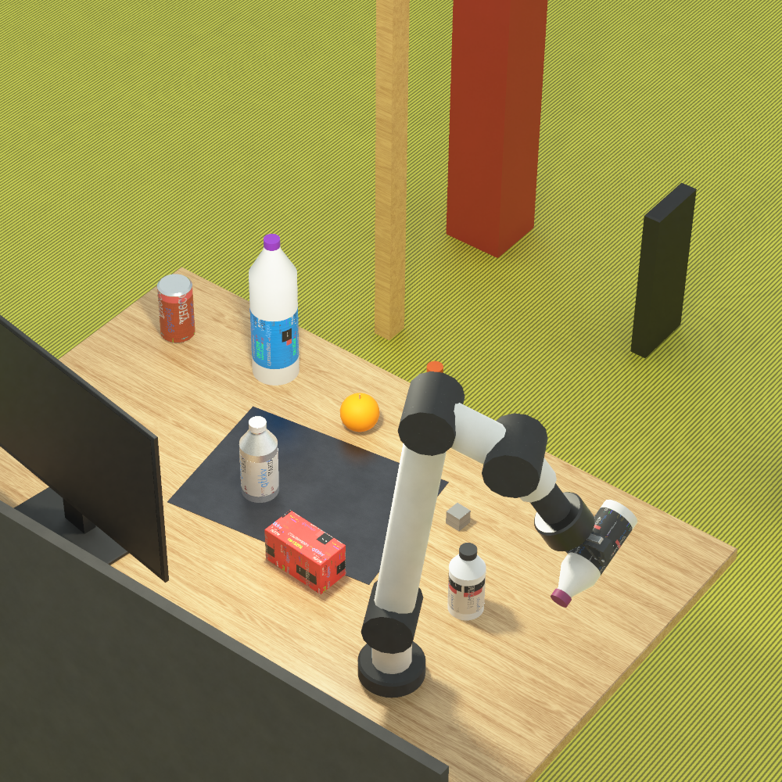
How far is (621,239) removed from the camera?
604.5cm

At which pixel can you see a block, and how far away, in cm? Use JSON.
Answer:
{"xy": [457, 517], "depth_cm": 406.8}

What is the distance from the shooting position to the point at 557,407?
5561 millimetres

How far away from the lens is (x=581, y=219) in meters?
6.11

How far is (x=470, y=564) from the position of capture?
3.86m

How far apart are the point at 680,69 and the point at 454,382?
3.39m

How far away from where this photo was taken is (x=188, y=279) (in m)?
4.41

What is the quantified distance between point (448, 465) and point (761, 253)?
6.706 ft

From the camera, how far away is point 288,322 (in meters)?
4.28

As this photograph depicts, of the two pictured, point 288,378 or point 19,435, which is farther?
point 288,378

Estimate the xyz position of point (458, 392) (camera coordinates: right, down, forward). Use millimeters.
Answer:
(99, 2, 3445)

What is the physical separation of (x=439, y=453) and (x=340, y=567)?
604 millimetres

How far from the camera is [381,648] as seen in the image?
373.4cm

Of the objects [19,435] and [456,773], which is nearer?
[456,773]

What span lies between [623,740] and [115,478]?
57.20 inches

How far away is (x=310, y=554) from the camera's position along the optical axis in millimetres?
3939

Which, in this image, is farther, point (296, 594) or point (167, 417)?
point (167, 417)

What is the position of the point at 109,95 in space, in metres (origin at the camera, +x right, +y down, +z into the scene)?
(-0.780, -0.819, 6.510)
